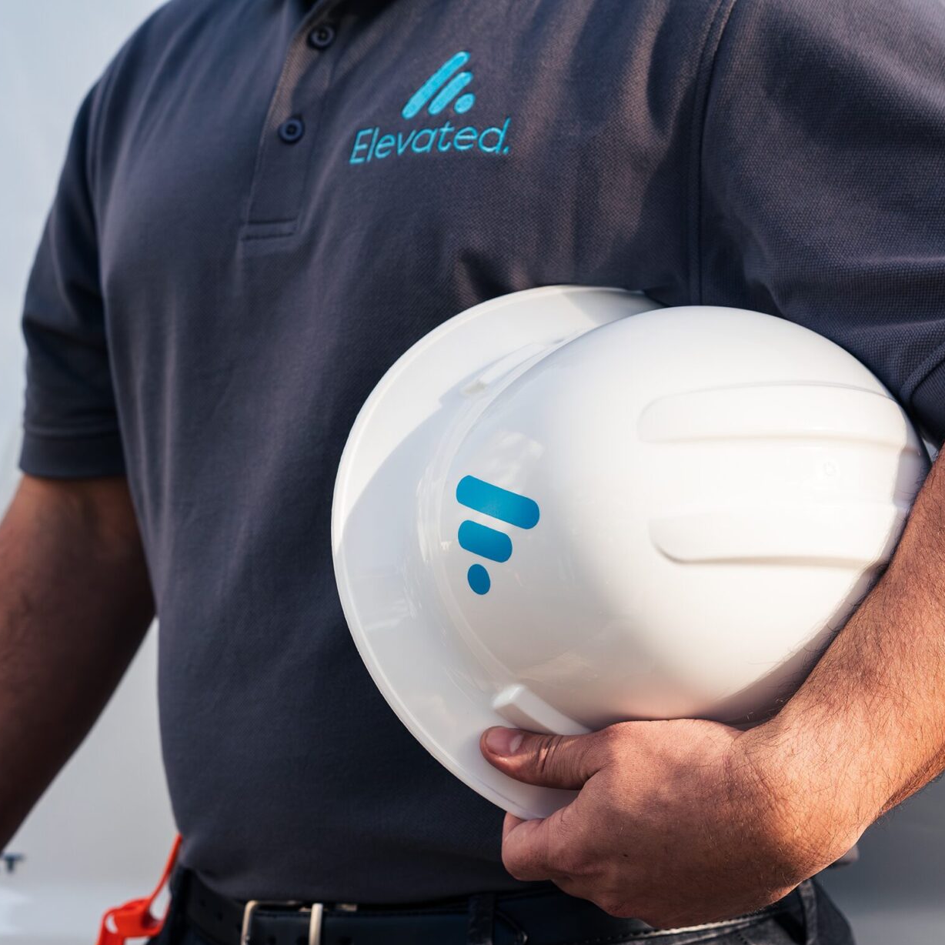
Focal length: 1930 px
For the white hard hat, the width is 8.0 inches.
